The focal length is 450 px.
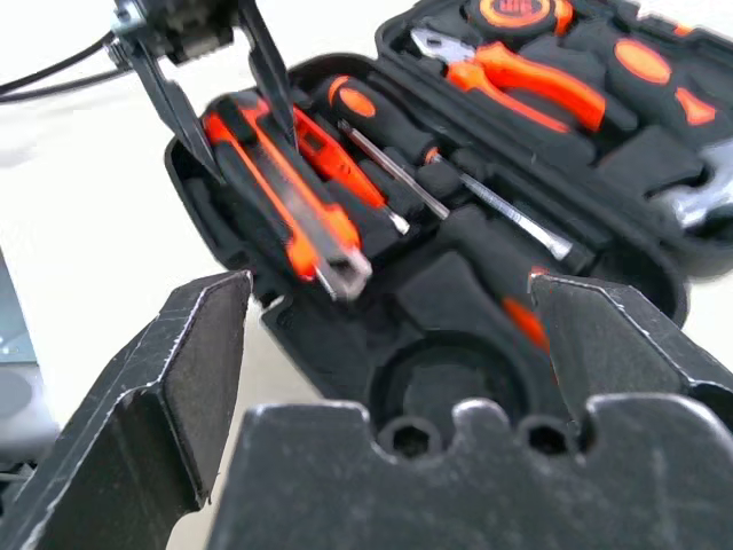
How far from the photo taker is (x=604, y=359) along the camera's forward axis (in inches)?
2.91

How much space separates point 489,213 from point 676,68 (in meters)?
0.140

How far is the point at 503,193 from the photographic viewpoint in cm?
22.5

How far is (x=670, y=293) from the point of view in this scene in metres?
0.172

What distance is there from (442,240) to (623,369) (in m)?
0.142

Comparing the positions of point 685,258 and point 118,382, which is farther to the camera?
point 685,258

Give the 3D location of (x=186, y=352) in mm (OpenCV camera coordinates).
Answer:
(-25, 11, 65)

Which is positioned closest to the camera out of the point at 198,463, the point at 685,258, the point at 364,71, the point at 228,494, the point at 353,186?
the point at 228,494

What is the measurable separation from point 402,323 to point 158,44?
171 mm

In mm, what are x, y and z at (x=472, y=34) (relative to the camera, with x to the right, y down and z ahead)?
(71, -154, 291)

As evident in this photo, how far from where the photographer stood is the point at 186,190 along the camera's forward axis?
0.237 meters

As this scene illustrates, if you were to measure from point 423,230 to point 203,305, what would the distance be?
0.512 ft

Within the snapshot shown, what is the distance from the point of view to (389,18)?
296 mm

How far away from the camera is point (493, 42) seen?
28.7 centimetres

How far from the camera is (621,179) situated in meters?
0.209

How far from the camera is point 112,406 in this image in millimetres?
56
